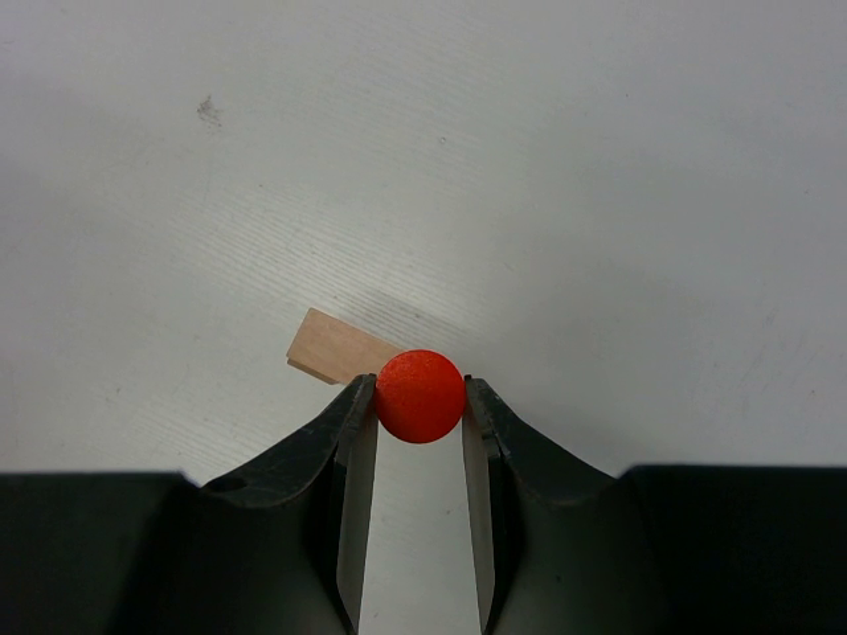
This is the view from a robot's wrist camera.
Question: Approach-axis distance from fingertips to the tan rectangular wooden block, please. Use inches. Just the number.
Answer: 2.4

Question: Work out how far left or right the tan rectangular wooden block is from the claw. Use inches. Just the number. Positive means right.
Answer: -1.6

